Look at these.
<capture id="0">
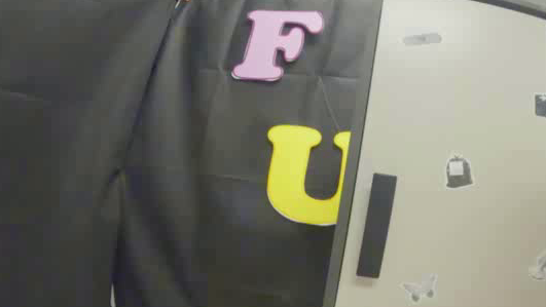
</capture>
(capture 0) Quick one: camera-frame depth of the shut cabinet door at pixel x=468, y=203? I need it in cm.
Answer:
Approx. 37.4 centimetres.
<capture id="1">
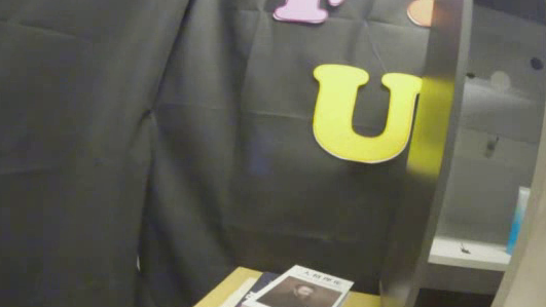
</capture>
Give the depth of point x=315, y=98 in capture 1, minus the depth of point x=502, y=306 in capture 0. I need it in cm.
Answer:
66.3 centimetres.
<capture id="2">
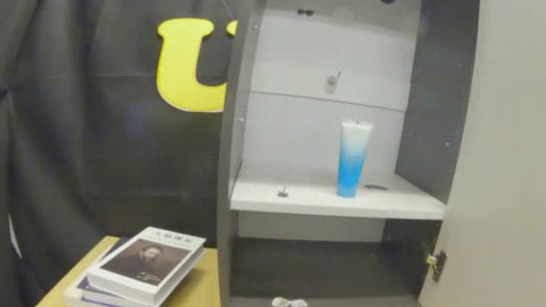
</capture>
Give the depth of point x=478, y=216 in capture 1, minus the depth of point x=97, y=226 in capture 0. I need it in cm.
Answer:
-29.9 centimetres.
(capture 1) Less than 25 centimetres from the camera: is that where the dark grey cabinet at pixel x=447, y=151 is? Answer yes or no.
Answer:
No.
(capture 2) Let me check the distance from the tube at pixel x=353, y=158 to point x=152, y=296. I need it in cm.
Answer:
Approx. 47.0 centimetres.
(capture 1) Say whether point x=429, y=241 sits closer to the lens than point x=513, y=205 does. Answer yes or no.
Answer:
Yes.
